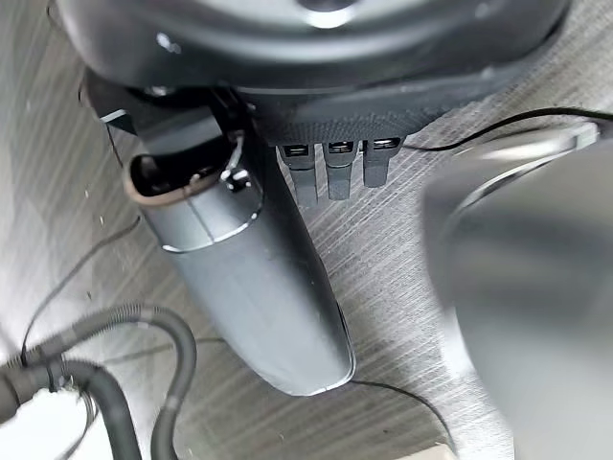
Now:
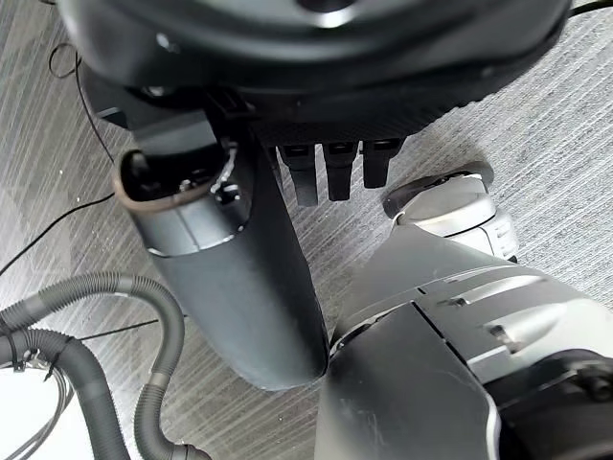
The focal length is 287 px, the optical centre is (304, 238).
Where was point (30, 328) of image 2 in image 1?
[64, 357]
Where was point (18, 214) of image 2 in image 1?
[45, 228]
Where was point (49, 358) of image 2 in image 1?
[80, 384]
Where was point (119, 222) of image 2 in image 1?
[139, 243]
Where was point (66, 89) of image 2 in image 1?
[94, 119]
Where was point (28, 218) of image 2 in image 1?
[54, 234]
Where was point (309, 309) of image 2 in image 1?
on the gripper
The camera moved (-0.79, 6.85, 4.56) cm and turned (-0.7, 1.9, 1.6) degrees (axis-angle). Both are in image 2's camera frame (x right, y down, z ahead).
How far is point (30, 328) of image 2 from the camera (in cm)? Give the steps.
Same point in image 1: (64, 357)
Lens distortion: small
Without the rotation = (64, 357) rotated by (0.7, -1.9, -1.6) degrees = (52, 363)
Disparity in y = 363 - 328 = 35 px
Pixels from centre = 363 - 238 = 125 px
Depth = (focal length * move down - pixels from centre * move ahead) / disparity = (287 * 6.85 - 125 * 4.56) / 35 = (1965.95 - 570) / 35 = 1395.95 / 35 = 39.9 cm
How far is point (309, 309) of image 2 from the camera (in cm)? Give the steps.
Same point in image 1: it moves with the camera, so can't triangulate
Estimated depth ≈ 8.6 cm
